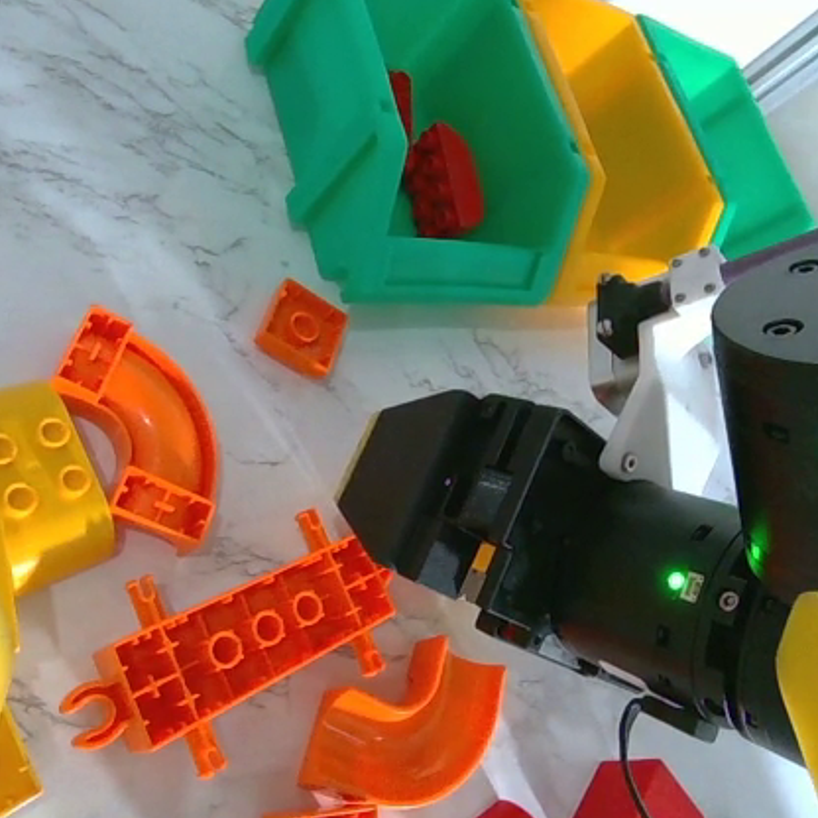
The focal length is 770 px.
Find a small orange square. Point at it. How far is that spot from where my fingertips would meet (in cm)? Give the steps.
Where the fingertips would meet: pixel (394, 628), depth ≈ 9.5 cm
Small orange square: pixel (303, 327), depth ≈ 31.9 cm
Ahead = object depth − fingertip depth = 31.9 − 9.5 = 22.4 cm
Right of the fingertips ≈ -3.5 cm
Down from the fingertips ≈ -5.5 cm
Distance = √(ahead² + right² + down²) = √(22.4² + (-3.5)² + (-5.5)²) = 23.3 cm
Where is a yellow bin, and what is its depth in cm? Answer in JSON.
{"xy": [653, 199], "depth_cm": 45.8}
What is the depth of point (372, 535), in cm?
23.5
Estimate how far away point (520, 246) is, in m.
0.366
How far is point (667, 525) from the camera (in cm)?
20.1
